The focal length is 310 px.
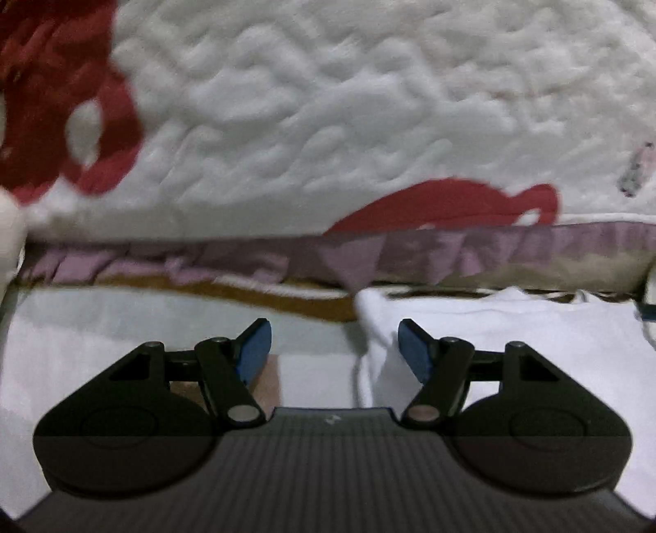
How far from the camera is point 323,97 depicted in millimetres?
132

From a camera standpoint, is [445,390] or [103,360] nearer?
[445,390]

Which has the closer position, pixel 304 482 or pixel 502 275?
pixel 304 482

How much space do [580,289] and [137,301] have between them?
40.2cm

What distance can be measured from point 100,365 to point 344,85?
193 mm

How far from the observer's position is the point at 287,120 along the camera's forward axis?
0.446 feet

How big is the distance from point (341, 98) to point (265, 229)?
85mm

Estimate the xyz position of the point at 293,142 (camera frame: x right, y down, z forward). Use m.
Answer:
(-0.019, -0.060, 0.145)

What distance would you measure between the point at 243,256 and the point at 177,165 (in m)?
0.07

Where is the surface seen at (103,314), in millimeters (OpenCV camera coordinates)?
(-138, 31, 145)

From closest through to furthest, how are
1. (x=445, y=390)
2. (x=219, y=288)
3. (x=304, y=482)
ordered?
(x=304, y=482), (x=445, y=390), (x=219, y=288)

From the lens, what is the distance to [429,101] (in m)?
0.14

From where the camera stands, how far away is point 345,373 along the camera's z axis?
0.17m

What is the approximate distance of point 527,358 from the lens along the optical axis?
0.08 metres

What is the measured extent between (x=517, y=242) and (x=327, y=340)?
7.19 inches

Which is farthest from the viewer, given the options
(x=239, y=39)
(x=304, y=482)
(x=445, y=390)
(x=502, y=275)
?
(x=502, y=275)

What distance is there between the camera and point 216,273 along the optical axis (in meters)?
0.19

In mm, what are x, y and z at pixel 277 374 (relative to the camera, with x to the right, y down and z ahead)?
(-29, 60, 155)

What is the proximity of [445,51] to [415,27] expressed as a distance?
0.070 feet

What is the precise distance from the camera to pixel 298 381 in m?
0.15

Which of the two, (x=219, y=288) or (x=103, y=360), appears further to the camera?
(x=219, y=288)

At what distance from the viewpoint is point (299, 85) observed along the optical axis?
0.13m

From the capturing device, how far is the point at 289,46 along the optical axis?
4.43 inches
